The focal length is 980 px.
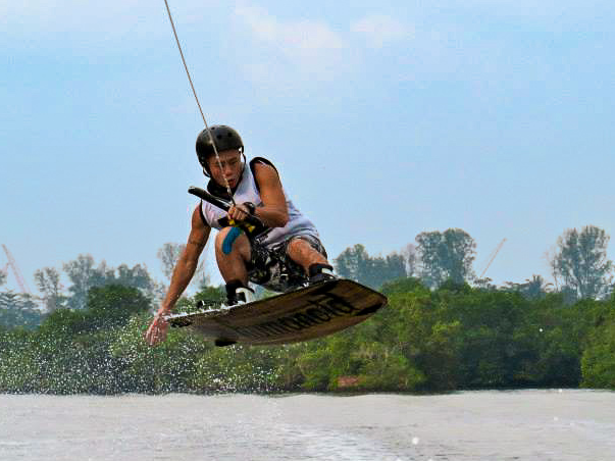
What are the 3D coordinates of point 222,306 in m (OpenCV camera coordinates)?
(-1.03, 0.92, 11.81)

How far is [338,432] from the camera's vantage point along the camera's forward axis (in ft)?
181

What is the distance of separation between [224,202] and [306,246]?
1.16 metres

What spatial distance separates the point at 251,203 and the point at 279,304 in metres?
1.24

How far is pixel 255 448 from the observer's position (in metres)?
49.2

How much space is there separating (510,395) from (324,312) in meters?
71.9

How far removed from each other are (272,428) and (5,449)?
1591cm

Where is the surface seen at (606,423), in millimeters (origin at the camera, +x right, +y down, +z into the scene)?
(17282, 11207, 57608)

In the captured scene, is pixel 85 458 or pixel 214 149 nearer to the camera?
pixel 214 149

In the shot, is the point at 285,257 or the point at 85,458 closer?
the point at 285,257

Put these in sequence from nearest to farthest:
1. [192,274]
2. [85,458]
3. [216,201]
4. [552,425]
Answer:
[216,201], [192,274], [85,458], [552,425]

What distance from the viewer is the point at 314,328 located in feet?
39.7

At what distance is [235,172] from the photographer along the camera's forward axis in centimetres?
1144

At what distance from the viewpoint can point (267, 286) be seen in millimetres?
12297

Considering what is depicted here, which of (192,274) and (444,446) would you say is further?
(444,446)

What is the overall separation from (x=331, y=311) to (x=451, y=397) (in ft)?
227

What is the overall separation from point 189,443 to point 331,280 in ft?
139

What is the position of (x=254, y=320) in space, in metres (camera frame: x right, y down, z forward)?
(-0.65, 1.11, 11.95)

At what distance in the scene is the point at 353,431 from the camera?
181ft

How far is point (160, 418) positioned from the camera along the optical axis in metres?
64.2

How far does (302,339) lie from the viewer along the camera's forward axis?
41.3 feet

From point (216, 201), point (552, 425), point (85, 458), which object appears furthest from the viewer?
point (552, 425)

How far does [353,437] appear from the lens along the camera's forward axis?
5301 centimetres
